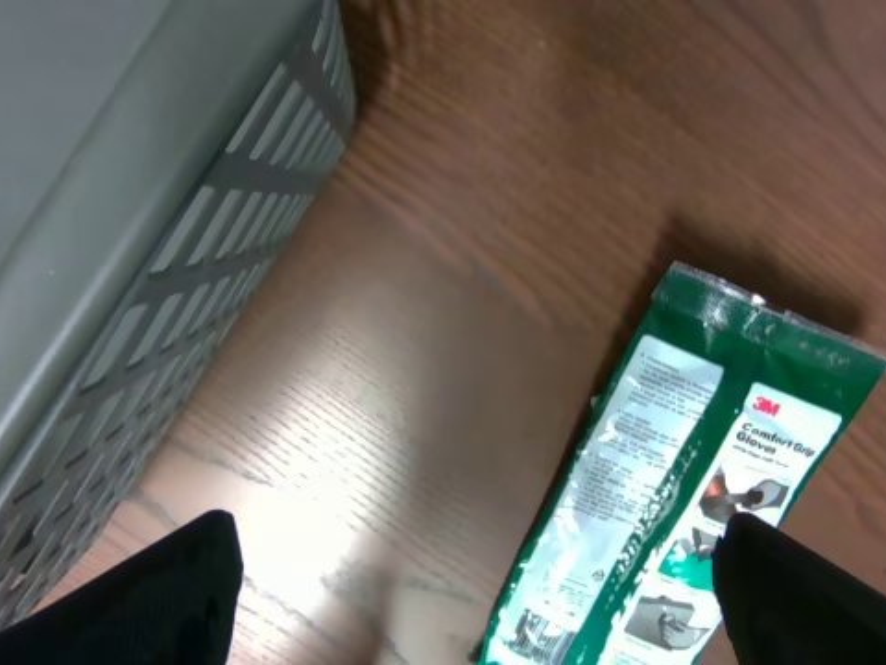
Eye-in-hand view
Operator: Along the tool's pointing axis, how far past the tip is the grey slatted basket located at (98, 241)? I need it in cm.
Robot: 6.2 cm
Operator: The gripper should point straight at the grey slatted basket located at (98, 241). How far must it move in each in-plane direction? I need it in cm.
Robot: Left 8.6 cm / up 3.1 cm
